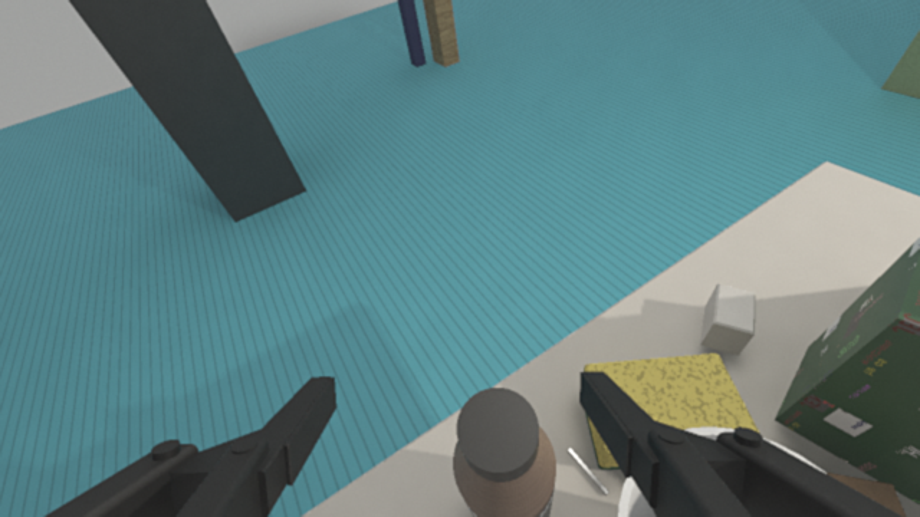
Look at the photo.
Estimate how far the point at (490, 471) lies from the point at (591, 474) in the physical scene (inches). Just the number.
5.8

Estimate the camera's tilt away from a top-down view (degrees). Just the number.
43

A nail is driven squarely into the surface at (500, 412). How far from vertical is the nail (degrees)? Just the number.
0

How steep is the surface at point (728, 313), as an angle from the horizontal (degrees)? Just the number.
0

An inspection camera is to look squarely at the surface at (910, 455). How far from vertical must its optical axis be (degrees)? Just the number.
90

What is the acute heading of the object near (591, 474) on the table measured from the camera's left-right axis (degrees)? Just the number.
55

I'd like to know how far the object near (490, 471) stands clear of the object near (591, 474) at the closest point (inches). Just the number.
1.0

